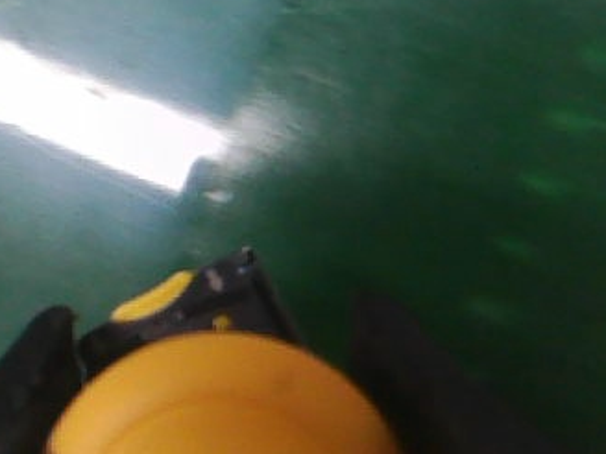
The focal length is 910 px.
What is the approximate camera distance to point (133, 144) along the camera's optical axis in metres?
0.200

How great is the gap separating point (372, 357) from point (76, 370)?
3.3 cm

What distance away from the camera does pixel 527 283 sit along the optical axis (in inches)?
8.03

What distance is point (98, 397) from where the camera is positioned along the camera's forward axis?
0.314ft

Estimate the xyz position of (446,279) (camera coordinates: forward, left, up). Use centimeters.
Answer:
(20.4, -3.1, -1.1)

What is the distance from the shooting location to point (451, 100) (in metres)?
0.201

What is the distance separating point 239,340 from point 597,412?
127mm

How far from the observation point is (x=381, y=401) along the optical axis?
0.329 ft

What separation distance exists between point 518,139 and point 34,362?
0.133 metres

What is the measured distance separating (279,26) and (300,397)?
11.9 cm

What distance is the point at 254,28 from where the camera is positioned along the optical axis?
0.652 feet

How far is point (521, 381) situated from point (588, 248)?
3.2cm

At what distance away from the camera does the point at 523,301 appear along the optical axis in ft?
0.670

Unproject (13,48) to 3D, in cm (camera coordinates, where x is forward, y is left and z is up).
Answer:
(19.8, 6.5, 4.0)

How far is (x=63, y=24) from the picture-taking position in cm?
19.8

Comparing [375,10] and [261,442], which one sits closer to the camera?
[261,442]

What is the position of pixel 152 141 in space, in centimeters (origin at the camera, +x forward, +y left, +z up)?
(20.0, 3.3, 1.9)

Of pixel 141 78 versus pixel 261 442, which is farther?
pixel 141 78

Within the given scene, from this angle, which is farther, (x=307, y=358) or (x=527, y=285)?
(x=527, y=285)

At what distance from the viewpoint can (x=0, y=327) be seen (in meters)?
0.202

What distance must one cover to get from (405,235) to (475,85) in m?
0.036
